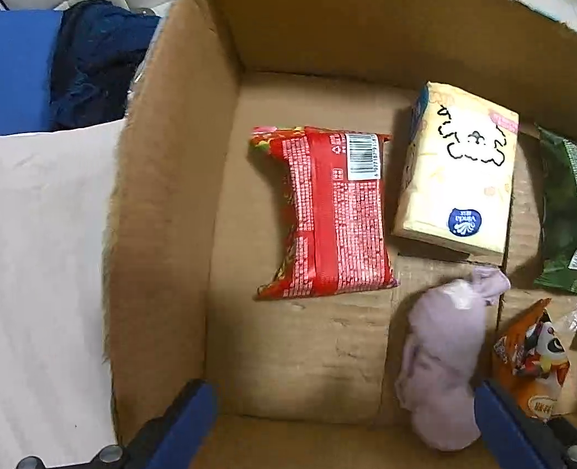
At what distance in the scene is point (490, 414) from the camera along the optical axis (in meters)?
0.081

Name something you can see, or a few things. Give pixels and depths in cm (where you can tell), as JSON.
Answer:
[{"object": "yellow tissue pack", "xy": [456, 169], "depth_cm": 16.3}, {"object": "cardboard box", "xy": [174, 198], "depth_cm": 15.5}, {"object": "red snack pack", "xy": [334, 214], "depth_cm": 17.6}, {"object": "lilac soft cloth", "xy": [443, 358], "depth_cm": 16.7}, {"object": "dark blue garment", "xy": [91, 58]}, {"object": "orange panda snack bag", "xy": [533, 358], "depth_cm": 14.8}]

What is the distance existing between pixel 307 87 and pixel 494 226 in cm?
14.8

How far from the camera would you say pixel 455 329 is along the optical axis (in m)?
0.167

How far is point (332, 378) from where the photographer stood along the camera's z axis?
20.0 centimetres

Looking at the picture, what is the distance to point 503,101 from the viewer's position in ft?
0.625

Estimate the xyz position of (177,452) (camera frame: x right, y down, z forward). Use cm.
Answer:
(-3.4, 5.9, 7.8)

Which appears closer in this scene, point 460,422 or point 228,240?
point 460,422

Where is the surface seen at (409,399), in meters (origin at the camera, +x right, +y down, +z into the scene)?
(0.072, 0.100, 0.179)

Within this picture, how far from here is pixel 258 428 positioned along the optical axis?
0.186m

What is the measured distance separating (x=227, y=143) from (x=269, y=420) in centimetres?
18.3

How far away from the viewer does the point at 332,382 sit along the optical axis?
0.200 metres

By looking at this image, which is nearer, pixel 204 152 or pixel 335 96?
pixel 204 152

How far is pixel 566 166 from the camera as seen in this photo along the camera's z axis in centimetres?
16.5

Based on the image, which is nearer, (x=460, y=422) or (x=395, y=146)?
(x=460, y=422)

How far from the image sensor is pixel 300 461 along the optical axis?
6.03 inches

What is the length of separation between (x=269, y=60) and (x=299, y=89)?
1.16 inches

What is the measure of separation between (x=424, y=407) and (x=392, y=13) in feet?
0.722
